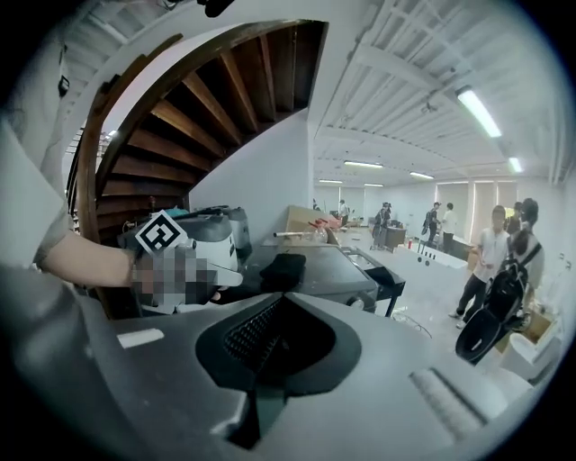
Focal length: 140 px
Q1. Camera-to-pixel (380, 288) range? Round it. Tell me briefly.
A1. The photo places pixel (380, 288) at a depth of 86 cm.

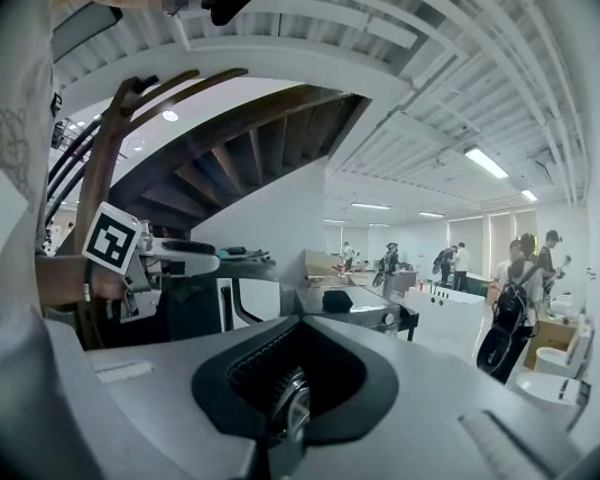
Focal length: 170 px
Q2. Camera-to-pixel (398, 128) range? Round it. Tell me briefly.
A2. The photo places pixel (398, 128) at a depth of 133 cm.

